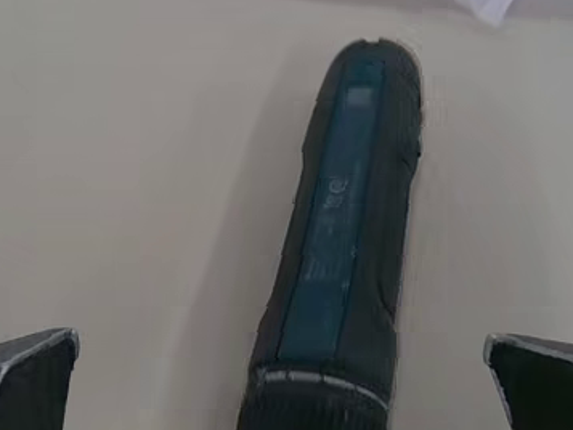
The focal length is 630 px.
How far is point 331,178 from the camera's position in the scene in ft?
0.64

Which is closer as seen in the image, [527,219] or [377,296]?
[377,296]

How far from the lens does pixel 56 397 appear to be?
8.7cm

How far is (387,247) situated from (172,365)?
73 mm

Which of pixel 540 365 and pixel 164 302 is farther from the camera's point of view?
pixel 164 302

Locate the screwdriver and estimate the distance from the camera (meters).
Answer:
(339,281), 0.169 meters

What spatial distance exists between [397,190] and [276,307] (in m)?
0.06

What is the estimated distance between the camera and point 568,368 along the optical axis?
0.08 meters

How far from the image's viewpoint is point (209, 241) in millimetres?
216

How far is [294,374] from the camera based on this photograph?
0.15 meters

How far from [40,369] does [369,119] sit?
6.00 inches

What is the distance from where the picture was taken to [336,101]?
220 mm

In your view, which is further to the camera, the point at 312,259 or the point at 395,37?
the point at 395,37

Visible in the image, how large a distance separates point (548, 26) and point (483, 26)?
0.106 feet

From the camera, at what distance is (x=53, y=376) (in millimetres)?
86

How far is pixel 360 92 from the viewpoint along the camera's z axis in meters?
0.22

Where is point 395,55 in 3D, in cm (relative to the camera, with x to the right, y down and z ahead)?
(3.9, -5.7, 23.6)

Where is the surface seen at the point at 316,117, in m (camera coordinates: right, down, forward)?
(0.010, -0.033, 0.222)
